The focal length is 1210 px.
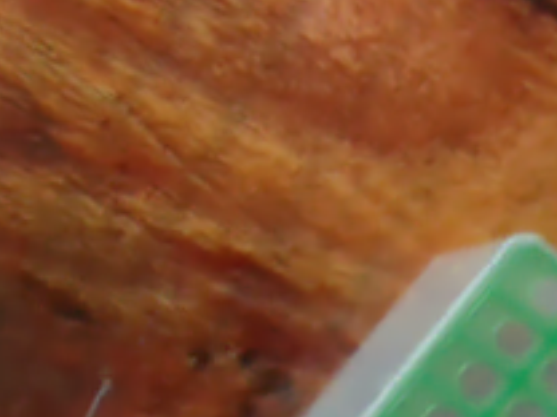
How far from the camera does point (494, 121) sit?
50.2cm

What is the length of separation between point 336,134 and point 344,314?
7.3 cm

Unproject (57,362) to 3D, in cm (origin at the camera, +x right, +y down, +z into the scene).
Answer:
(-9.0, 6.3, 48.7)

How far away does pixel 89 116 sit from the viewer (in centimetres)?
49.2

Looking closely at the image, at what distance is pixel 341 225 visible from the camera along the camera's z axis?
0.497 m

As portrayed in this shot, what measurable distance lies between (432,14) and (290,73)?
62 millimetres

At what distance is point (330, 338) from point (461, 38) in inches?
5.25

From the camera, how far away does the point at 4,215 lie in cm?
48.8

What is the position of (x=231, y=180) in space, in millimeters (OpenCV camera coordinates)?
(-19, -11, 495)

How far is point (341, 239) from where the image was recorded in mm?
496

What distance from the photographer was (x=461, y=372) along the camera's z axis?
14.44 inches

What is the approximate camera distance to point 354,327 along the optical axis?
49.5cm

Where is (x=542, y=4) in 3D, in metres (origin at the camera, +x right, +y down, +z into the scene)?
(0.107, -0.083, 0.506)

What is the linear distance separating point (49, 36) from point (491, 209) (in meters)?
0.194

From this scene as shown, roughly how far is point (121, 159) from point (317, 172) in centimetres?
8.0

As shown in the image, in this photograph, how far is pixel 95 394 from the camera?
0.487m

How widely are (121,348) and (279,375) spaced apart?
0.215 feet

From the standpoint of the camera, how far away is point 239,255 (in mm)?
494
